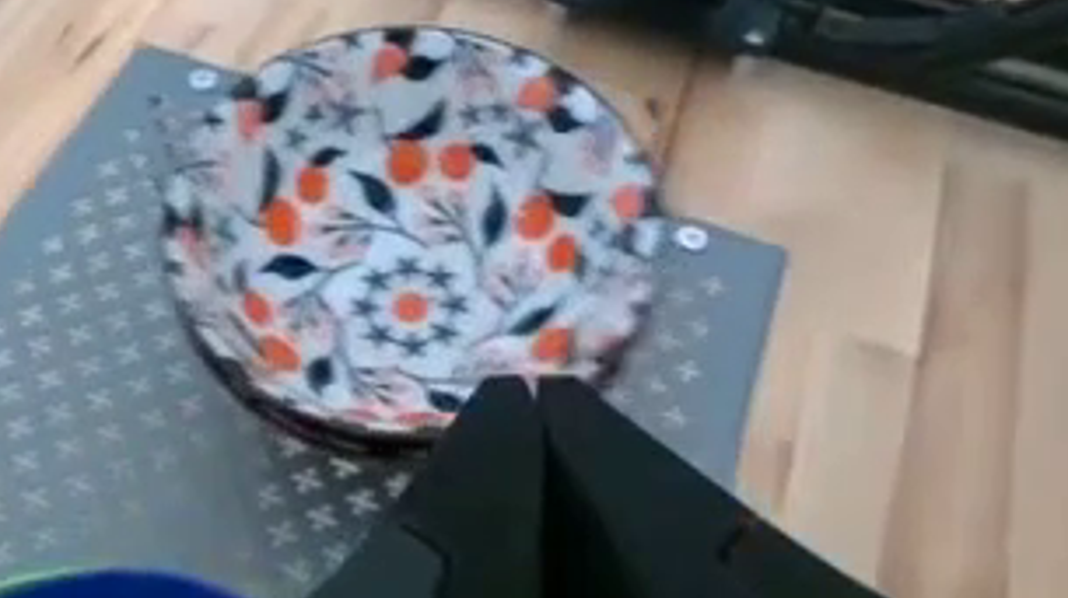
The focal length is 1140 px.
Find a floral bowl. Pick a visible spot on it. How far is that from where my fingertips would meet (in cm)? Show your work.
Where the fingertips would meet: at (541, 440), depth ~ 11.0 cm
Floral bowl: at (411, 239), depth ~ 32.3 cm
Forward = object depth - fingertip depth = 32.3 - 11.0 = 21.3 cm
Right of the fingertips ~ -1.7 cm
Down from the fingertips ~ -2.0 cm
Distance = sqrt(forward**2 + right**2 + down**2) = sqrt(21.3**2 + (-1.7)**2 + (-2.0)**2) = 21.5 cm
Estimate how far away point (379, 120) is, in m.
0.32
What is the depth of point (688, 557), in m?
0.07
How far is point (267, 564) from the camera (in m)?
0.29
